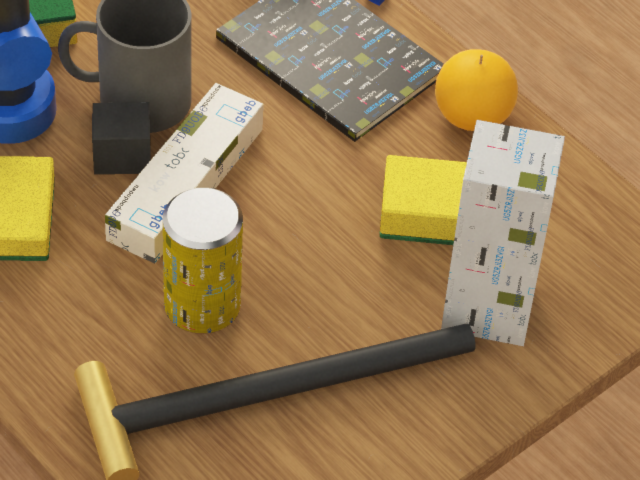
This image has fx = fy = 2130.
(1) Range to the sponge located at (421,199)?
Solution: Roughly 1.87 metres.
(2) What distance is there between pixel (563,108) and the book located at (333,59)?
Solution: Straight line: 0.94 metres.
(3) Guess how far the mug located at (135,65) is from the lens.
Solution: About 1.89 metres.
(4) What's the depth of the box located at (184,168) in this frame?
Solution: The camera is 1.89 metres from the box located at (184,168).
